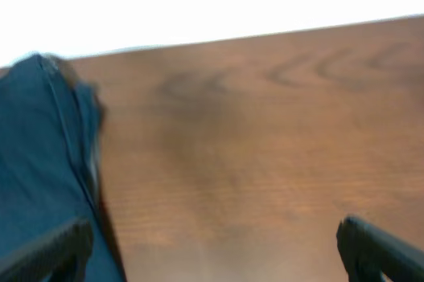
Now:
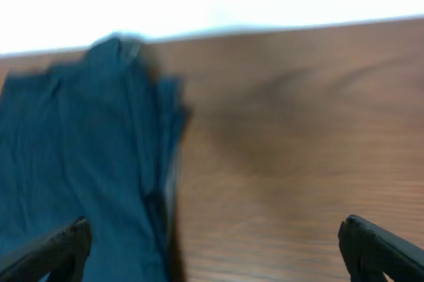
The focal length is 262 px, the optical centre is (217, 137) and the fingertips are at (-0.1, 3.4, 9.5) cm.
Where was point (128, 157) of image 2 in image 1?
[56, 141]
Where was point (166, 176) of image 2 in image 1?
[90, 154]
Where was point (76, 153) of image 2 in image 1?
[10, 146]
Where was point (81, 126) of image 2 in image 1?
[12, 125]
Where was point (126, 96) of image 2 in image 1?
[51, 97]
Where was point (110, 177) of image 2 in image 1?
[43, 157]
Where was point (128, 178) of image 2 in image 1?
[58, 156]
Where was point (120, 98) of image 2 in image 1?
[45, 100]
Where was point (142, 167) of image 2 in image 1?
[69, 147]
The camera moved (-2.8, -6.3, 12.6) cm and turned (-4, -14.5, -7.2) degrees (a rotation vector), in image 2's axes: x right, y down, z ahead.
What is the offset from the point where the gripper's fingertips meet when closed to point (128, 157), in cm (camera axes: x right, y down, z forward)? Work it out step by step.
Same point in image 1: (56, 141)
Lens distortion: small
With the camera's turn undone = (56, 141) rotated by (4, 14.5, 7.2) degrees = (138, 109)
Parallax in y = 109 - 157 = -48 px
Pixels from centre = 109 - 137 = -28 px
Depth = (focal length × move down - pixels from centre × move ahead) / parallax = (262 × (-6.3) - (-28) × 12.6) / (-48) = (-1650.6 - (-352.8)) / (-48) = -1297.8 / (-48) = 27.0 cm
Right of the camera = (x - centre x) × depth / focal length = (128 - 217) × 27.0 / 262 = -9.2 cm
Down from the camera = (y - centre y) × depth / focal length = (157 - 137) × 27.0 / 262 = 2.1 cm
From the fingertips = (right, down, depth) - fingertips = (-9.2, 2.1, 27.0) - (-0.1, 3.4, 9.5) = (-9.1, -1.3, 17.5) cm
Between the fingers? no
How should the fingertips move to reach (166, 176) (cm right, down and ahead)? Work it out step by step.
Same point in image 1: (90, 154)
Lens distortion: small
With the camera's turn undone = (90, 154) rotated by (4, 14.5, 7.2) degrees = (164, 124)
Parallax in y = 124 - 176 = -52 px
Pixels from centre = 124 - 137 = -13 px
Depth = (focal length × move down - pixels from centre × move ahead) / parallax = (262 × (-6.3) - (-13) × 12.6) / (-52) = (-1650.6 - (-163.8)) / (-52) = -1486.8 / (-52) = 28.6 cm
Right of the camera = (x - centre x) × depth / focal length = (166 - 217) × 28.6 / 262 = -5.6 cm
Down from the camera = (y - centre y) × depth / focal length = (176 - 137) × 28.6 / 262 = 4.3 cm
From the fingertips = (right, down, depth) - fingertips = (-5.6, 4.3, 28.6) - (-0.1, 3.4, 9.5) = (-5.5, 0.9, 19.1) cm
Between the fingers? no
